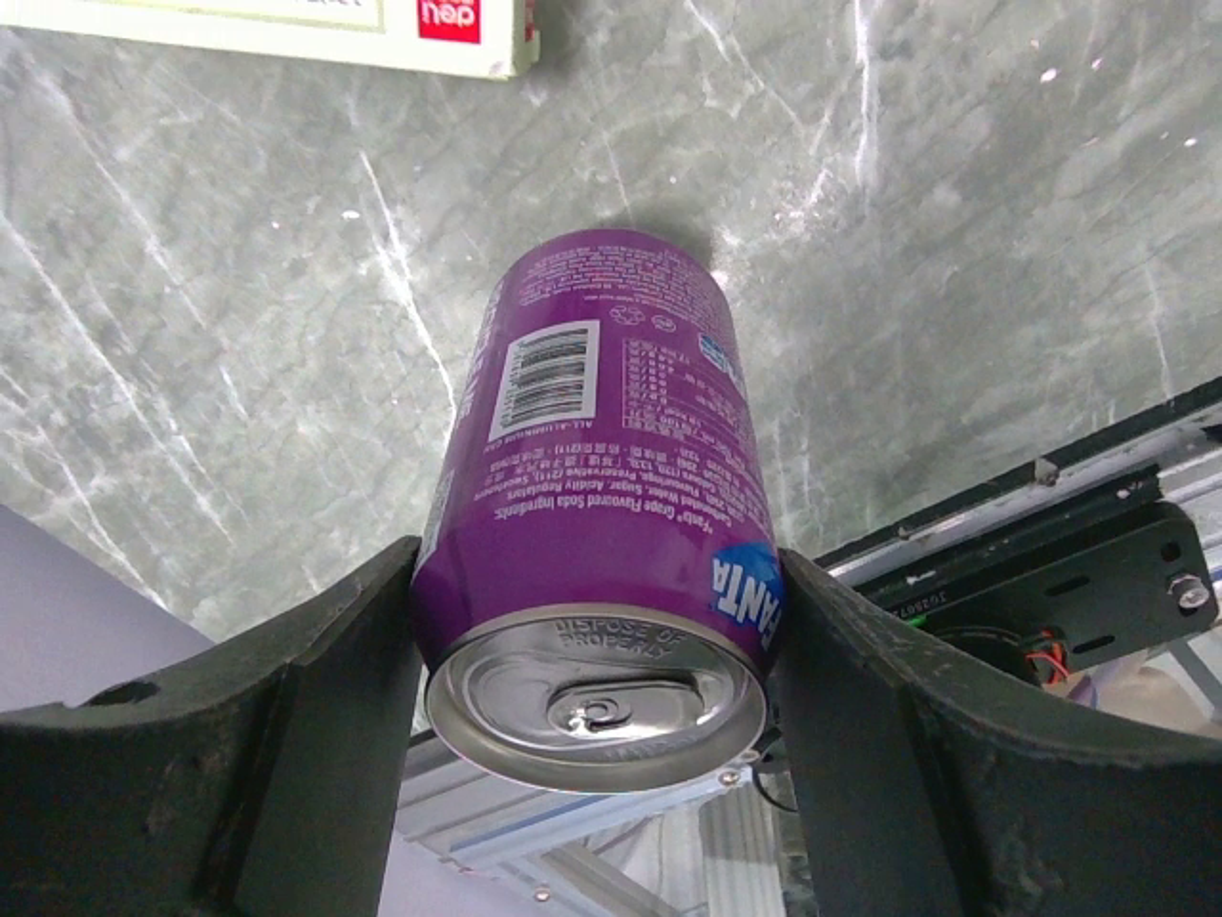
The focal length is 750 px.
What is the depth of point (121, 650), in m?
0.321
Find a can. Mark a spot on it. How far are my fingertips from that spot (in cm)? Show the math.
Where the fingertips would meet: pixel (615, 558), depth ≈ 14.9 cm
Can: pixel (596, 587), depth ≈ 10.4 cm
Forward = object depth - fingertip depth = 10.4 - 14.9 = -4.5 cm
Right of the fingertips ≈ -0.3 cm
Down from the fingertips ≈ -0.2 cm
Distance = sqrt(forward^2 + right^2 + down^2) = sqrt((-4.5)^2 + (-0.3)^2 + (-0.2)^2) = 4.5 cm
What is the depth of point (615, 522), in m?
0.109
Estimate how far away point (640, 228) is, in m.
0.207
